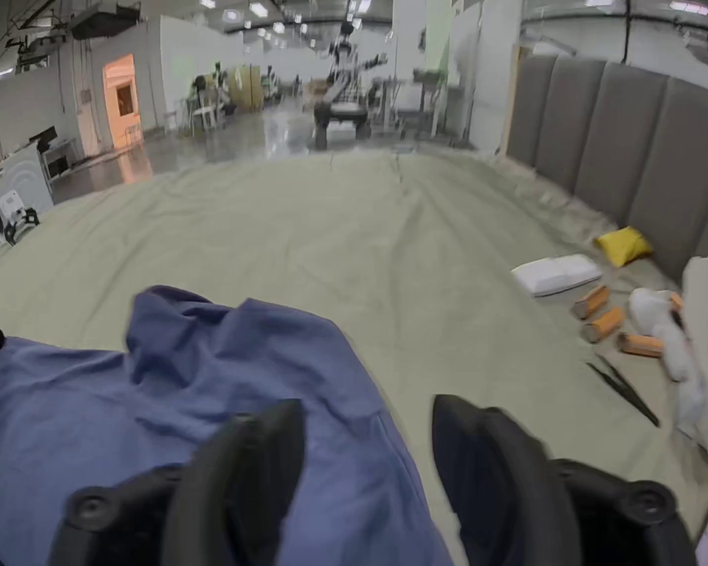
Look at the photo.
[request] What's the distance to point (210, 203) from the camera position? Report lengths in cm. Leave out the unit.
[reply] 47.5
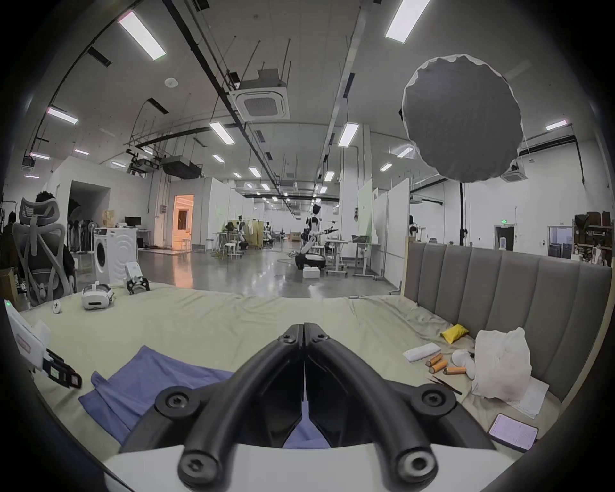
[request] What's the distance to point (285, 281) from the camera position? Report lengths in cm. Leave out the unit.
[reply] 322.5
